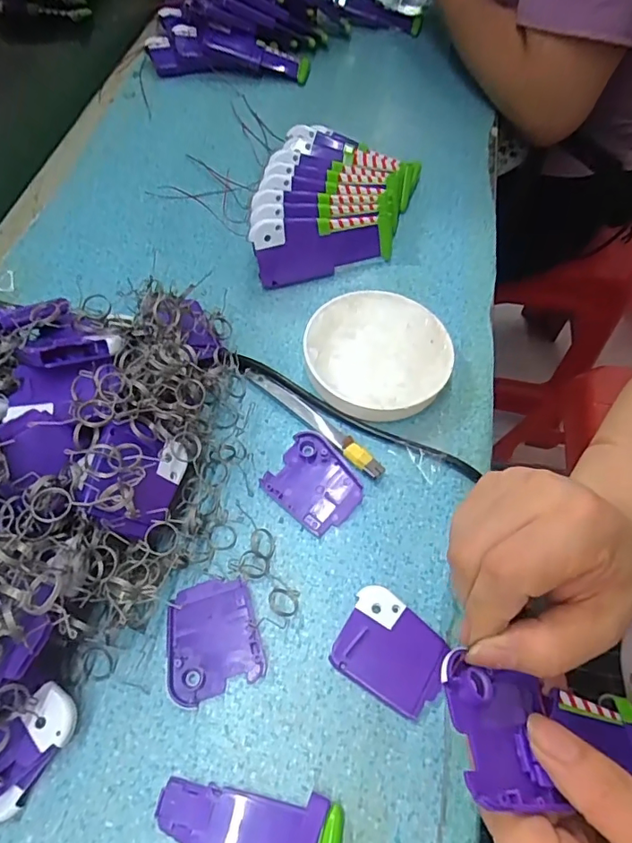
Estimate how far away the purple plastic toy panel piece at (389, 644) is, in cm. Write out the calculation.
Opposite edges: (346, 620), (441, 688)
Actual size across the line of sight ~ 6.7 cm
Size in the image = sqrt((441 - 346)**2 + (688 - 620)**2) = 117 px
Focal length ~ 510 px
Depth = focal length * actual size / size in the image = 510 * 6.7 / 117 = 29.2 cm
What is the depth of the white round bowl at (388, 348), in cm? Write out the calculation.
Opposite edges: (303, 356), (455, 356)
Actual size across the line of sight ~ 11.3 cm
Size in the image = 455 - 303 = 152 px
Depth = focal length * actual size / size in the image = 510 * 11.3 / 152 = 37.9 cm
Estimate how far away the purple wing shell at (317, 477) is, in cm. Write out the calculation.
Opposite edges: (283, 455), (351, 515)
Actual size across the line of sight ~ 6.0 cm
Size in the image = sqrt((351 - 283)**2 + (515 - 455)**2) = 91 px
Depth = focal length * actual size / size in the image = 510 * 6.0 / 91 = 33.6 cm
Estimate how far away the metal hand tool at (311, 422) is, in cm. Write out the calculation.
Opposite edges: (249, 369), (380, 476)
Actual size across the line of sight ~ 12.0 cm
Size in the image = sqrt((380 - 249)**2 + (476 - 369)**2) = 169 px
Depth = focal length * actual size / size in the image = 510 * 12.0 / 169 = 36.2 cm
